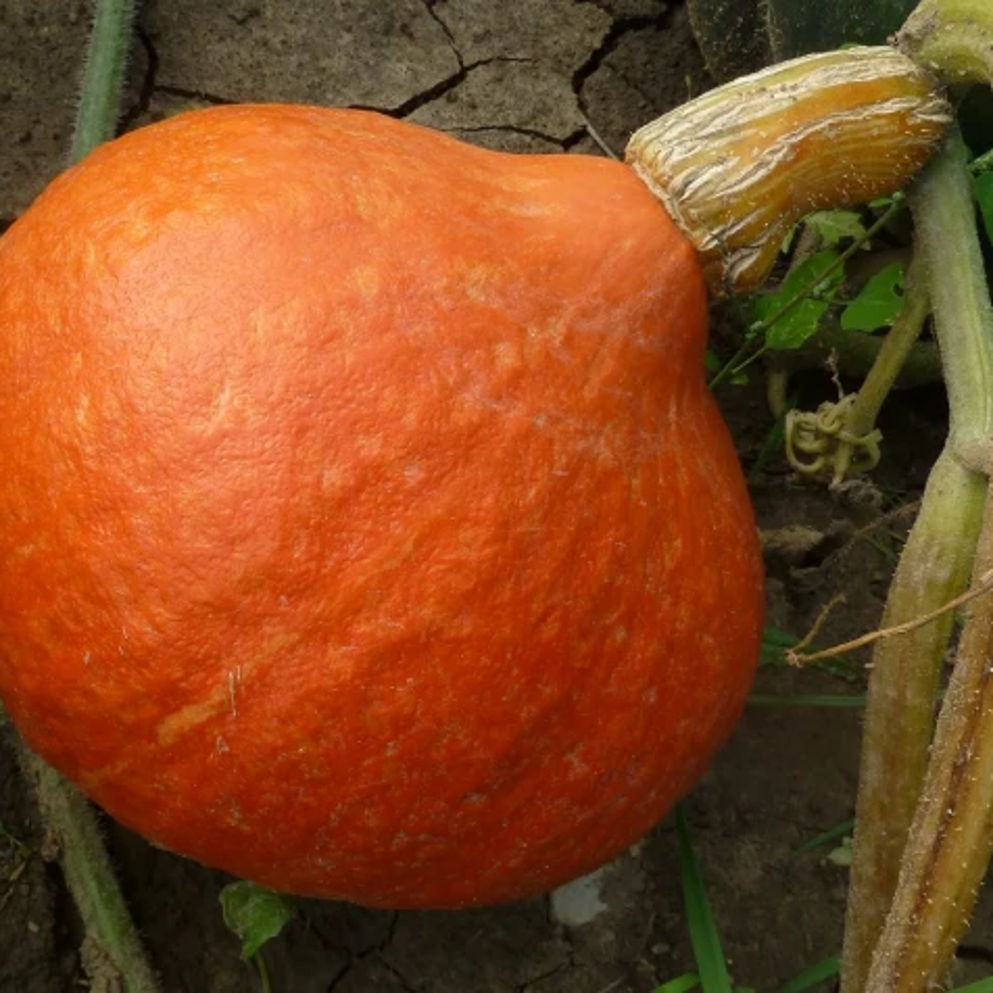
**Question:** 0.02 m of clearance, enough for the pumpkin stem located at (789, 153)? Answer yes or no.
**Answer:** No

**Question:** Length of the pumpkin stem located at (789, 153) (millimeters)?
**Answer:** The span of the pumpkin stem located at (789, 153) along its longest direction is 63 mm.

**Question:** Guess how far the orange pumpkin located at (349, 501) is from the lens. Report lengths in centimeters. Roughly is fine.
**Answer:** The camera sees the orange pumpkin located at (349, 501) at a depth of 34 cm.

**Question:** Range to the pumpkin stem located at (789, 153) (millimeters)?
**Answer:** The depth of the pumpkin stem located at (789, 153) is 377 mm.

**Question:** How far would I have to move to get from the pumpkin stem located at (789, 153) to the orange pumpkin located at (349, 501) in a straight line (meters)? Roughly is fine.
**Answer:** The Euclidean distance from the pumpkin stem located at (789, 153) to the orange pumpkin located at (349, 501) measures 0.12 m.

